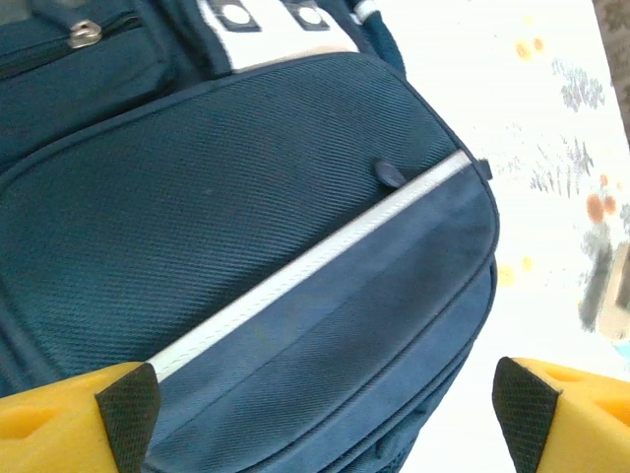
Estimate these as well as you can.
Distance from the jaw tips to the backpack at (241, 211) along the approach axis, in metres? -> roughly 0.095 metres
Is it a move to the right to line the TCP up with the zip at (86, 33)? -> no
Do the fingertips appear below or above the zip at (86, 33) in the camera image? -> below
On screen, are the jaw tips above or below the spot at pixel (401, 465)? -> above
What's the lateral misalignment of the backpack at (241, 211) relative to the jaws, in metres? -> left 0.037 metres
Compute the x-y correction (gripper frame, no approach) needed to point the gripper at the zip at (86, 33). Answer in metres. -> left 0.118 metres / up 0.080 metres
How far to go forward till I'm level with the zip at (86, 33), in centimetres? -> roughly 14.4 centimetres
